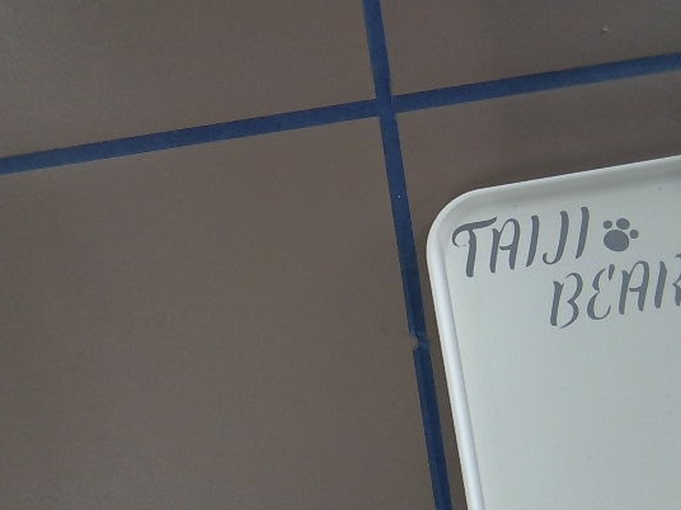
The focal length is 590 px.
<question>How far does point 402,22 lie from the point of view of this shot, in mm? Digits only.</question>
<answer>339</answer>
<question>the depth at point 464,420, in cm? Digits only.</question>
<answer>34</answer>
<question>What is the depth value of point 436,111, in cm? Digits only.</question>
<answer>34</answer>
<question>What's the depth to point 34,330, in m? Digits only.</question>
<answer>0.35</answer>
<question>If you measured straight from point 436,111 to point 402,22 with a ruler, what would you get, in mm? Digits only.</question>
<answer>53</answer>
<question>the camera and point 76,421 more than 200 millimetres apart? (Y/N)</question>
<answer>Y</answer>
